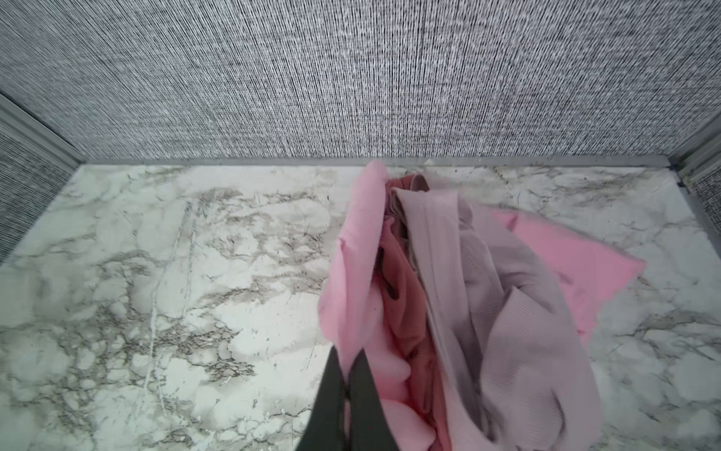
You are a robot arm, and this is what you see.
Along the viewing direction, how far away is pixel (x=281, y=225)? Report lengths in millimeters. ~416 mm.
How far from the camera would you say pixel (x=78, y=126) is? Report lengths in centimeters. ~53.5 cm.
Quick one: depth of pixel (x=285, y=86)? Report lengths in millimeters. ~400 mm.
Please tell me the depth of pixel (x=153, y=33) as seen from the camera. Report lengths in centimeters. ~35.8 cm.
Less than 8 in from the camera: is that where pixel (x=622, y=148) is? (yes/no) No.
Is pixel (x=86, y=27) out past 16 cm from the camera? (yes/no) Yes.
